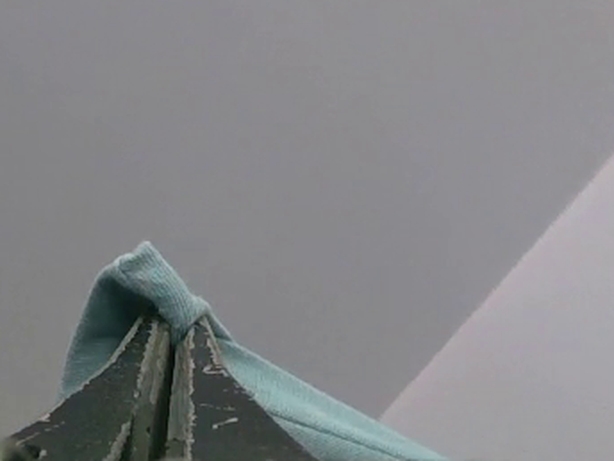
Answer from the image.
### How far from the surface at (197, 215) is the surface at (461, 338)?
49.5 cm

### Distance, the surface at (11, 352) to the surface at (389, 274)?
47.3 cm

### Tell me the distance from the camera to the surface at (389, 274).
91.6 cm

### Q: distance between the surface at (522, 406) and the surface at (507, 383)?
3.6 cm

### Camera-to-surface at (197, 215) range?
73.1 cm

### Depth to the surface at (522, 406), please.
95.4 cm

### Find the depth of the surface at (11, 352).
72.0 cm

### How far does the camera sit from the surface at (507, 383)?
97.8 cm

